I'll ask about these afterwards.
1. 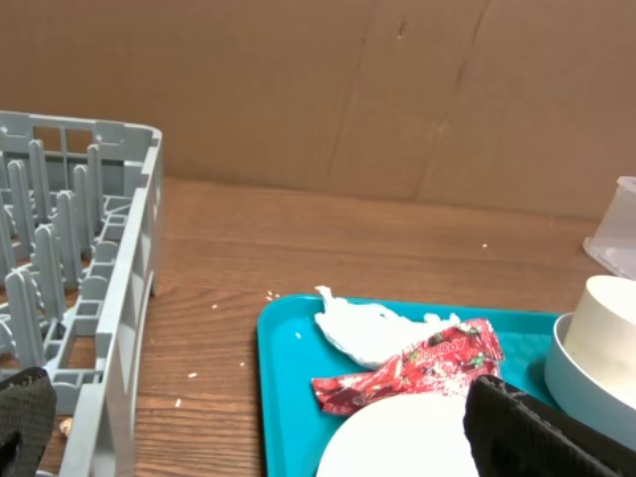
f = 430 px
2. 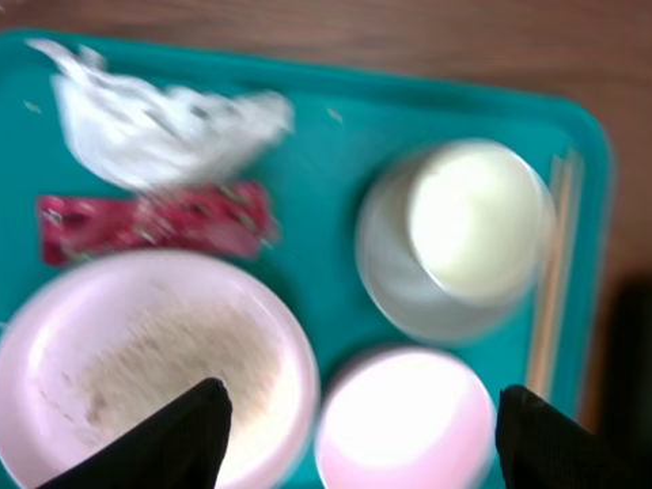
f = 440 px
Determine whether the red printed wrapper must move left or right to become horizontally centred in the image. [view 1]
left
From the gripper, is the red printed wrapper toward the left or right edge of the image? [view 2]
left
